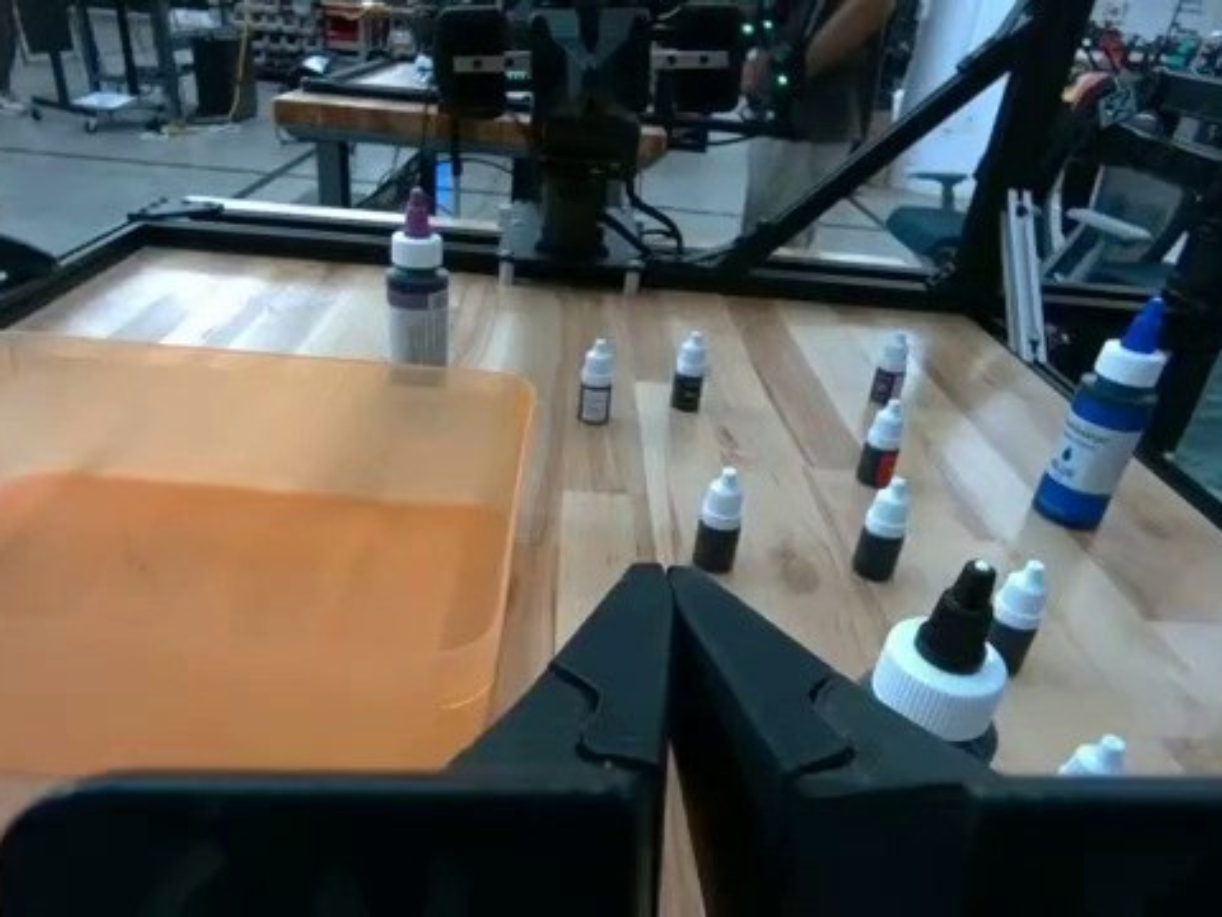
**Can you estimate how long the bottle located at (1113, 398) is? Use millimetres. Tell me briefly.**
Around 121 mm long.

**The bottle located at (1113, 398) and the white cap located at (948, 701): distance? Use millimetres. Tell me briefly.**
I'd say 301 mm.

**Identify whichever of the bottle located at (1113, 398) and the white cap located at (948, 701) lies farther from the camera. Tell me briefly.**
The bottle is the more distant one.

